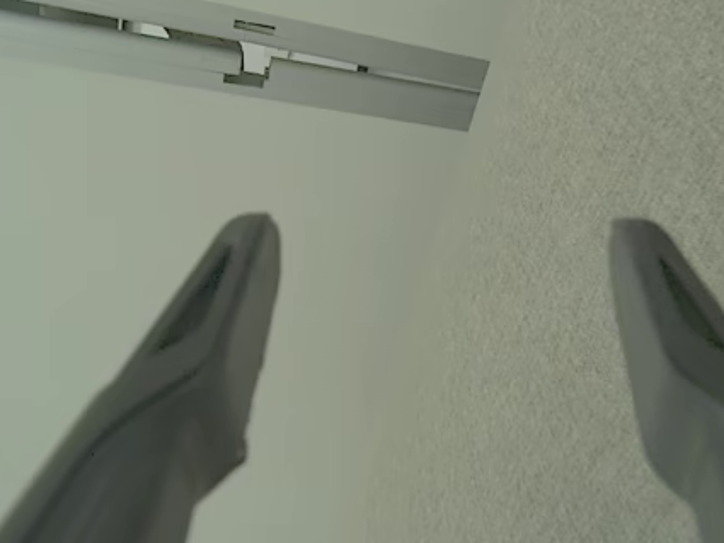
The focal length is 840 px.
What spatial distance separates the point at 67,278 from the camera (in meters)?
0.860

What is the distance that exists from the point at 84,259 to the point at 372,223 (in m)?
0.285

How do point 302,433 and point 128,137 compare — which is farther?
point 302,433

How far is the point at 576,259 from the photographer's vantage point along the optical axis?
0.282 meters

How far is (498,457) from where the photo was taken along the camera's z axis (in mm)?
329

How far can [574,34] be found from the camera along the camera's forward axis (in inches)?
12.00

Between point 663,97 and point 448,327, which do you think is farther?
point 448,327

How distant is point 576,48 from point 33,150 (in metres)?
0.602

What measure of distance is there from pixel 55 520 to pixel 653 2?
0.769ft

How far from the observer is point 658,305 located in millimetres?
89

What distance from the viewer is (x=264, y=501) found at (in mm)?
1076

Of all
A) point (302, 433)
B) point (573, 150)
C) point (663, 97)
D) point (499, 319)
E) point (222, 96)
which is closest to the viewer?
point (663, 97)

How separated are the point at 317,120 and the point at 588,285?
53.4cm

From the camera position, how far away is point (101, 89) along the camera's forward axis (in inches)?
29.17

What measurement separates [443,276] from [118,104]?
1.398ft

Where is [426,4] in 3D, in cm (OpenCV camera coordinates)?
(5.7, -23.1, 70.7)

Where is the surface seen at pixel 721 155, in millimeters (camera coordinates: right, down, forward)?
(93, -29, 209)

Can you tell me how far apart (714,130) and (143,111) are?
0.623 m

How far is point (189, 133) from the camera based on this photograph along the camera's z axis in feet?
2.536

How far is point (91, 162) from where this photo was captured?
2.575 ft

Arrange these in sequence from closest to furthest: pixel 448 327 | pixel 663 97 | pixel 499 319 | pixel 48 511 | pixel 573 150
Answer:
pixel 48 511
pixel 663 97
pixel 573 150
pixel 499 319
pixel 448 327

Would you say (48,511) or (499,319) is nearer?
(48,511)

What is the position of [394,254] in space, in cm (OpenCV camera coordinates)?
(3.6, -1.8, 86.9)
